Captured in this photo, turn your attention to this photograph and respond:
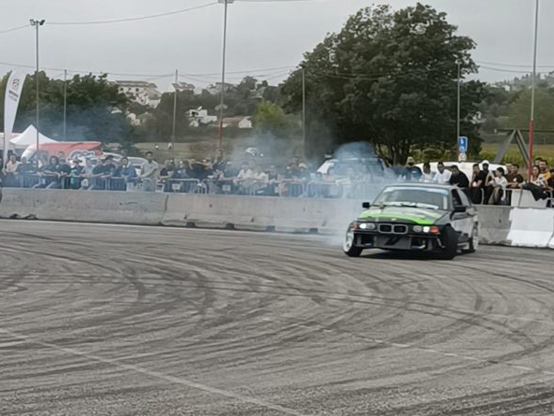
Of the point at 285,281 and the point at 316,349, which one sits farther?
the point at 285,281

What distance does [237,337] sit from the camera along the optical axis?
34.3ft

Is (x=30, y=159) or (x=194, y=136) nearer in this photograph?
(x=30, y=159)

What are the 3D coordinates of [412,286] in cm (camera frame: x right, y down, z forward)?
(181, 105, 1515)

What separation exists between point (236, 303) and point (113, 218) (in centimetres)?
1683

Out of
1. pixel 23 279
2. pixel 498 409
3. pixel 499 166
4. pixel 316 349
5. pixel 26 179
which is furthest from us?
pixel 26 179

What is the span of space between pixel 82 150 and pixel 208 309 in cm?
4812

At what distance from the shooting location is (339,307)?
1286cm

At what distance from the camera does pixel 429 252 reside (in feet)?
69.7

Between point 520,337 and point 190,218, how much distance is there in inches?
721

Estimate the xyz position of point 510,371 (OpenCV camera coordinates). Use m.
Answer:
(1.84, 1.29, 8.91)

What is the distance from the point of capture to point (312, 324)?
449 inches

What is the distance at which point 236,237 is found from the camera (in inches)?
954

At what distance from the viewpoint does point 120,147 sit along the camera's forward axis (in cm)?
7939

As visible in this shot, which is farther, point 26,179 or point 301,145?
point 301,145

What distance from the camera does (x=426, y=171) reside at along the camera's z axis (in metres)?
30.9

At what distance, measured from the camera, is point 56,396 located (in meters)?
7.59

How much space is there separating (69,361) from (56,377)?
720mm

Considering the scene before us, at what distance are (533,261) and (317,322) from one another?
30.9 ft

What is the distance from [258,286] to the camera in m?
14.8

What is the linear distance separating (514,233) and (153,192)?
33.4ft

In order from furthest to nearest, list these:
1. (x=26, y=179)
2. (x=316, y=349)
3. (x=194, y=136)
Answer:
(x=194, y=136)
(x=26, y=179)
(x=316, y=349)

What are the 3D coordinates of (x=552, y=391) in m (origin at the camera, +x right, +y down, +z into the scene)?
(1.97, 1.31, 8.11)
